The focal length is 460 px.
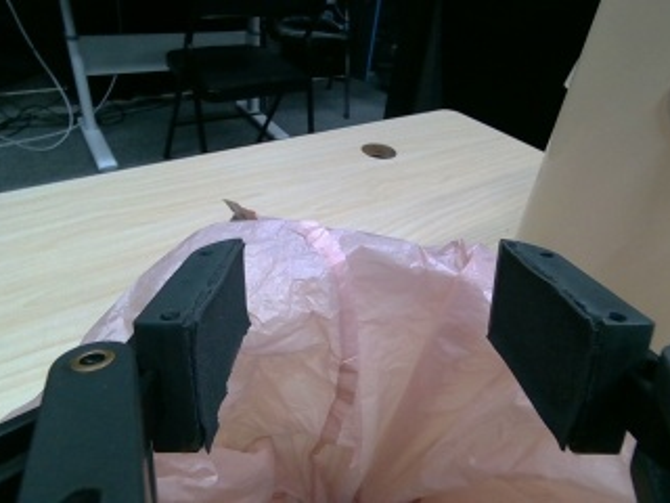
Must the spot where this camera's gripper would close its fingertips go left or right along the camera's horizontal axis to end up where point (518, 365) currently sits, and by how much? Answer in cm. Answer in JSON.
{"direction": "right", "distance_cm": 2.9}

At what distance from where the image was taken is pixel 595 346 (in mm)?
69

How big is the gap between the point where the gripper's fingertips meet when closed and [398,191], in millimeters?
450

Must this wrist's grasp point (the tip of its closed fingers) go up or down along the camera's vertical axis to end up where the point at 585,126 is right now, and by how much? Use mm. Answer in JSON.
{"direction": "up", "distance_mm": 67}

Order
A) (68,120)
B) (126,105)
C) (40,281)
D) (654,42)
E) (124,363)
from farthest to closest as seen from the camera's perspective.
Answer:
(126,105) > (68,120) > (40,281) > (654,42) > (124,363)

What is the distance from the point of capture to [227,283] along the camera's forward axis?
87mm

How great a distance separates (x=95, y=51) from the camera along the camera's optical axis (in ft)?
5.796

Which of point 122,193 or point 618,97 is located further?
point 122,193

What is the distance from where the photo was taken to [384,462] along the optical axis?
0.180 meters

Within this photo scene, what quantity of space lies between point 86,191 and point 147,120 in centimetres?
184.8

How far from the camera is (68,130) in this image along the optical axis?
1883mm

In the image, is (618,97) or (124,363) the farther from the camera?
(618,97)

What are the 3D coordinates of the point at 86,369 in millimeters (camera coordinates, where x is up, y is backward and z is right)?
(-17, -64, -35)

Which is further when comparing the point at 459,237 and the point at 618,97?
the point at 459,237

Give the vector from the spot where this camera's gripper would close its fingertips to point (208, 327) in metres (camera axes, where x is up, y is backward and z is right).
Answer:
(-0.005, 0.038, -0.030)

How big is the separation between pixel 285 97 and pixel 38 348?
2.371 metres

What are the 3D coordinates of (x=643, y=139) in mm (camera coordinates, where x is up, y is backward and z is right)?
(48, -192, 131)

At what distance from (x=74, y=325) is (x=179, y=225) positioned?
0.145m

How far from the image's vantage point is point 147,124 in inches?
82.17

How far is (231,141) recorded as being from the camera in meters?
2.011

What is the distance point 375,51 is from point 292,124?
0.803 metres

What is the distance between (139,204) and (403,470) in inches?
15.48

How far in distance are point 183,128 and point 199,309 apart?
84.59 inches

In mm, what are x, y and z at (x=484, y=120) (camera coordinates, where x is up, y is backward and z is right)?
(472, -1638, 539)

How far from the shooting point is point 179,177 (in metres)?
0.520

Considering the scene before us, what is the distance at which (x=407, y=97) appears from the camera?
1.799m

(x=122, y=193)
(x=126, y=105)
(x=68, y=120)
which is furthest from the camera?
(x=126, y=105)
